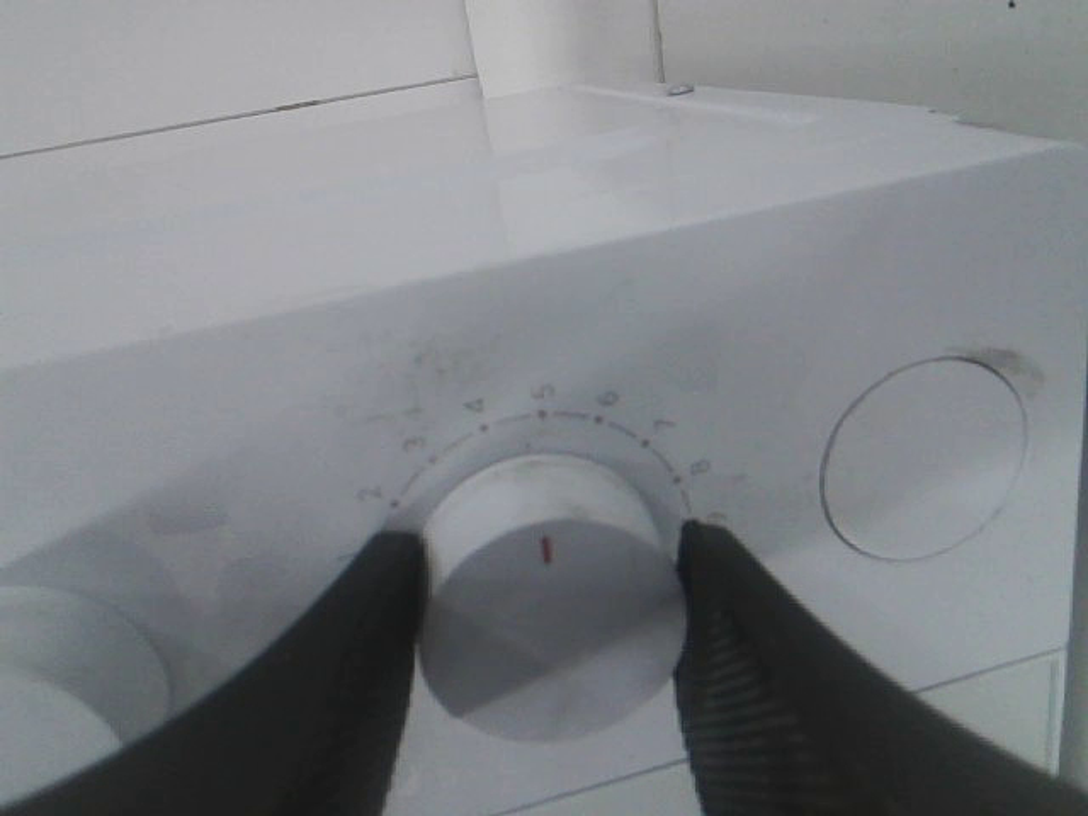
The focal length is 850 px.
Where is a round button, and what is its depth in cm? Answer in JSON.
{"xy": [922, 461], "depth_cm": 13.6}
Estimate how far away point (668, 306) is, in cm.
11.9
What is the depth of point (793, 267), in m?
0.12
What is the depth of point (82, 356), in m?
0.10
